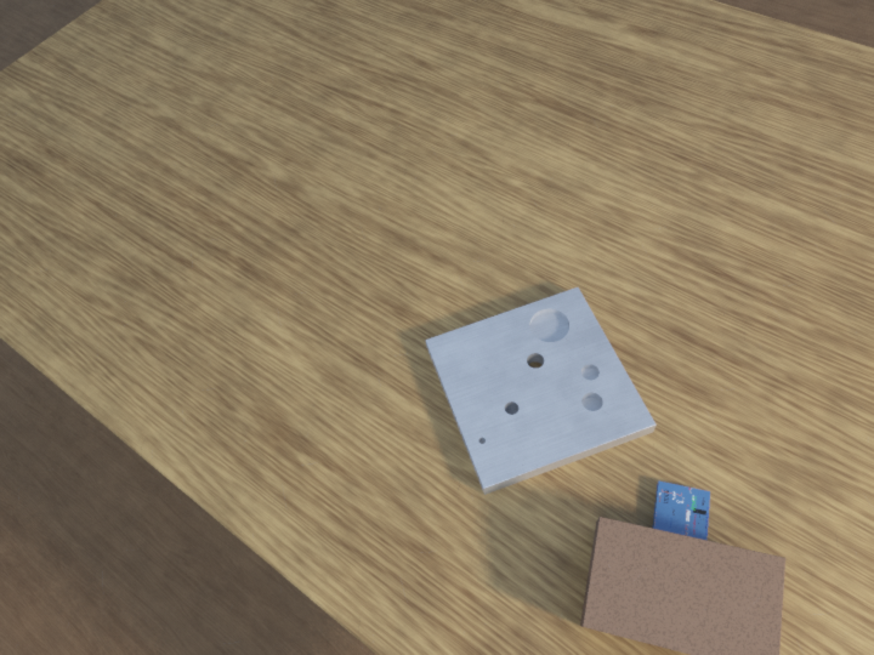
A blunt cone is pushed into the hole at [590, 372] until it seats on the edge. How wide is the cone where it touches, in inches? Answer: 0.8
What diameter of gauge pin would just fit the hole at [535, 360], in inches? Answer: 0.8
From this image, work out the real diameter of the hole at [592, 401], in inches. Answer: 0.9
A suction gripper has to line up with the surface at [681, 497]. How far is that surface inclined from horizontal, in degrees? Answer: 0
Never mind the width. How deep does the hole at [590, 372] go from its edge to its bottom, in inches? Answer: 0.3
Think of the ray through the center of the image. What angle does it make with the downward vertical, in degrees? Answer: 32
